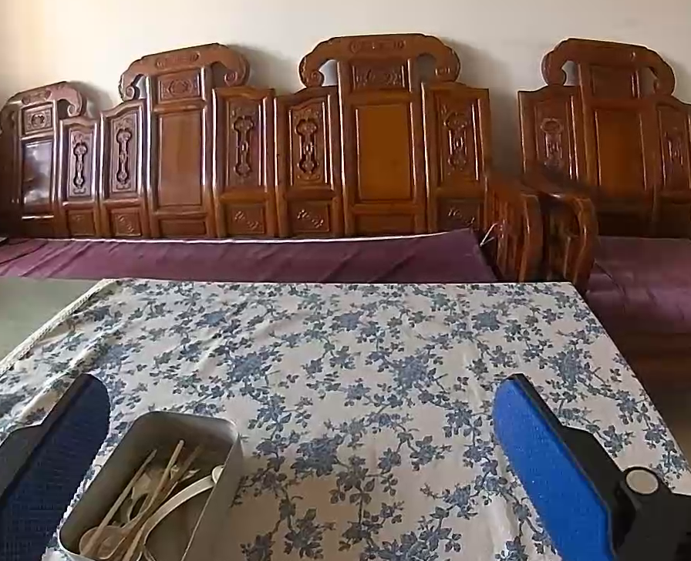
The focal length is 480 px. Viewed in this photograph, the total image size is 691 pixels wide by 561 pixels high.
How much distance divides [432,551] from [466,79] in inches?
56.44

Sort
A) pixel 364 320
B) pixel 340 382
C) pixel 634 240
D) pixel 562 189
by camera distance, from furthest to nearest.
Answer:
pixel 634 240
pixel 562 189
pixel 364 320
pixel 340 382

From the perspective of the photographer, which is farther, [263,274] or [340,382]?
[263,274]

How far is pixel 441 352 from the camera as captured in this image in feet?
2.25

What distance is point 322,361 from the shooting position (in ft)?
2.22

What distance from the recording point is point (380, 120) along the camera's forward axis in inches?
57.46

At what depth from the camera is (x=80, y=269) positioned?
1346 mm

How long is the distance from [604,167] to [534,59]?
0.42m

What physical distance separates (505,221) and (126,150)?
4.398 feet

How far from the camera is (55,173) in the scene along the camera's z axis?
1656 mm

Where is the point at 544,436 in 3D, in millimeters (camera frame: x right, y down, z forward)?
(43, 34, 93)

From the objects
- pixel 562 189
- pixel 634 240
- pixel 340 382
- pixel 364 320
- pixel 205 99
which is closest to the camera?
pixel 340 382

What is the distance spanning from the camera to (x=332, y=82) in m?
1.47

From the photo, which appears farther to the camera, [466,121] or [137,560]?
[466,121]

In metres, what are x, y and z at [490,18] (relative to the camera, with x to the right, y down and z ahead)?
(0.501, -0.850, 1.349)

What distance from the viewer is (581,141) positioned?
1.37 m

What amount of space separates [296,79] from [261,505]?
1412 millimetres

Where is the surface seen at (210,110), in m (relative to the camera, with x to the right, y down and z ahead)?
(-0.460, -0.587, 1.522)

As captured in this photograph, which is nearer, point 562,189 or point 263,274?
point 562,189

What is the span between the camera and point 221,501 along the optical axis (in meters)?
0.41

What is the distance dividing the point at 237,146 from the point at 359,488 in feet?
4.34

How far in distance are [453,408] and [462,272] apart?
26.70 inches

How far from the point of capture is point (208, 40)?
1484 mm
